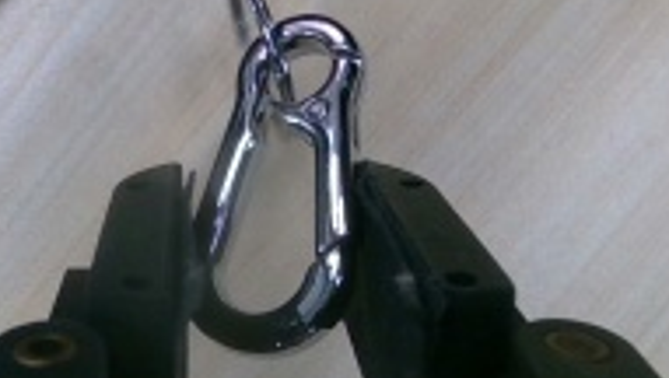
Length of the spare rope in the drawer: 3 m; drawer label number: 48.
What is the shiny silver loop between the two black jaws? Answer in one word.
Carabiner
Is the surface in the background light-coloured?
Yes, it is
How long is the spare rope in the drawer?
3 m
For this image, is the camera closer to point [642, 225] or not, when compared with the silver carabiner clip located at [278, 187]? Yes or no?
no
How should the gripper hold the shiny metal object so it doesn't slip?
Firmly, by its long sides
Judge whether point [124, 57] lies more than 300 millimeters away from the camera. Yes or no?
no
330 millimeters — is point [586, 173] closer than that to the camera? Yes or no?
yes
